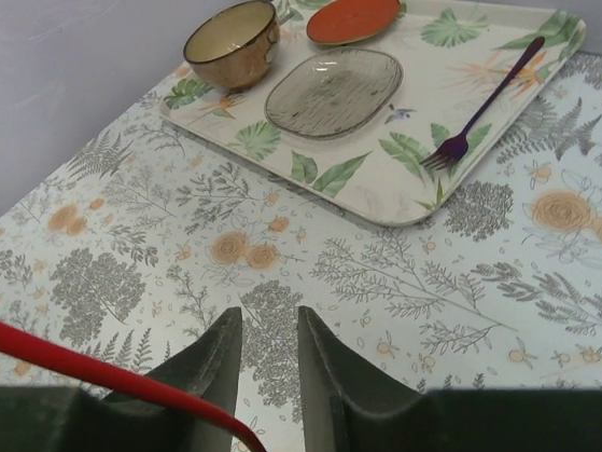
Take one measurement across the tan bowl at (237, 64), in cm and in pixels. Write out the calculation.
Physical size ≈ 11.4 cm
Edge pixels: (200, 76), (276, 19)
Apparent size = √((276 − 200)² + (76 − 19)²) = 95 px
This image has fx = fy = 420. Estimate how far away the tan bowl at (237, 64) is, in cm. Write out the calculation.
Depth = focal length × physical size ÷ apparent size = 420 × 11.4 ÷ 95 = 50.4 cm
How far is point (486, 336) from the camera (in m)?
0.297
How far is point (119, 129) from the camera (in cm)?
64.5
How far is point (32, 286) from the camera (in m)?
0.507
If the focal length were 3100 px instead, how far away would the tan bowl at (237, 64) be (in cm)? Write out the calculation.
Depth = focal length × physical size ÷ apparent size = 3100 × 11.4 ÷ 95 = 372.0 cm
